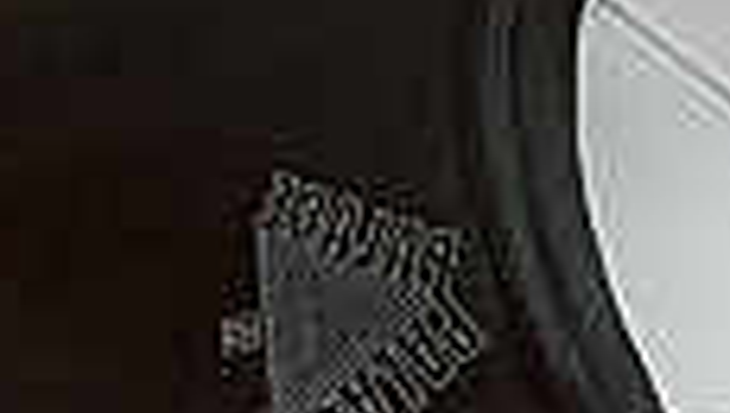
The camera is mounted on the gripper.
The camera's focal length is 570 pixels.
**Question:** Find which of the point at (618, 250) and the point at (257, 22) lies farther from the camera.
**Answer:** That would be the point at (618, 250).

**Question:** Which one is closer up, the point at (555, 111) or the point at (714, 142)?
**Answer:** The point at (555, 111) is the nearer one.

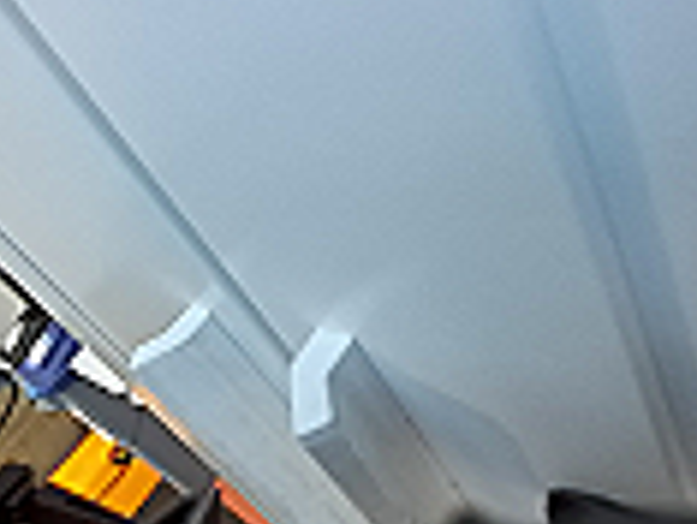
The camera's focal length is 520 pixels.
**Question:** Find which of the point at (455, 229) and the point at (443, 413) lies farther from the camera.
**Answer:** That would be the point at (443, 413).

**Question:** Which one is closer up, the point at (443, 443) or the point at (551, 324)?
**Answer:** The point at (551, 324) is the nearer one.

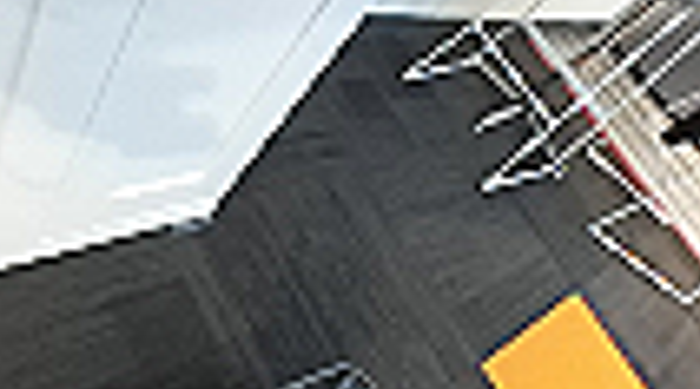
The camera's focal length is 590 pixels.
**Question:** Find which of the point at (122, 286) and the point at (386, 319) lies farther from the camera.
**Answer:** That would be the point at (386, 319).

**Question:** Which one is closer up, the point at (214, 365) or the point at (643, 299)?
**Answer:** The point at (214, 365) is the nearer one.

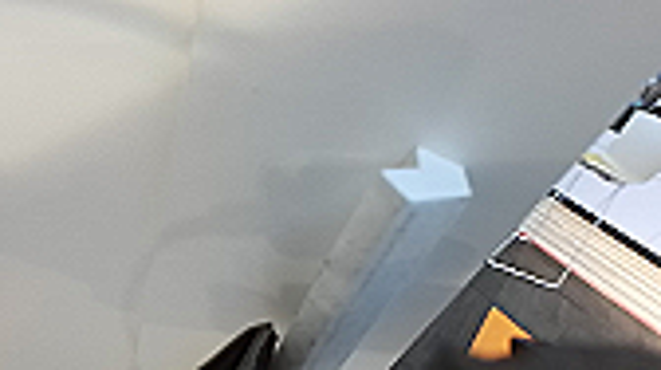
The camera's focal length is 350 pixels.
**Question:** Find which of the point at (552, 265) and the point at (651, 131) lies farther from the camera.
**Answer:** That would be the point at (552, 265).

**Question:** Which one is closer up, the point at (584, 293) or the point at (580, 328)?
**Answer:** The point at (580, 328) is the nearer one.

